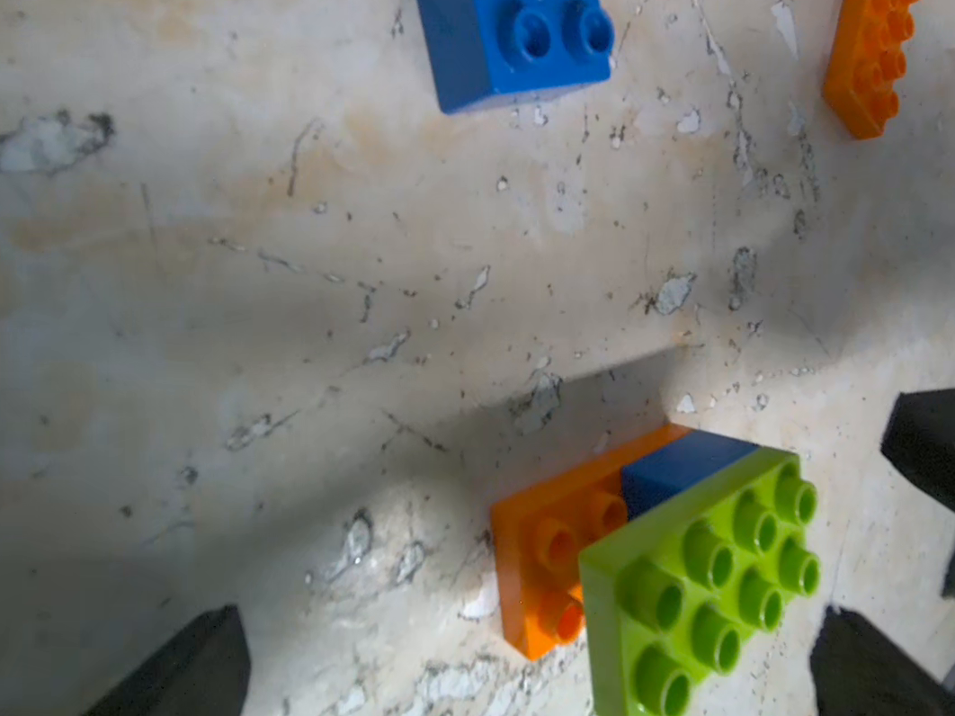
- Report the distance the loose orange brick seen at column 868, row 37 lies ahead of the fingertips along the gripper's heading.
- 17.4 centimetres
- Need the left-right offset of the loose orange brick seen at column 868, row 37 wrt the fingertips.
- 12.1 centimetres to the right
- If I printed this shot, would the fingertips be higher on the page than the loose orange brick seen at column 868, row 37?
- no
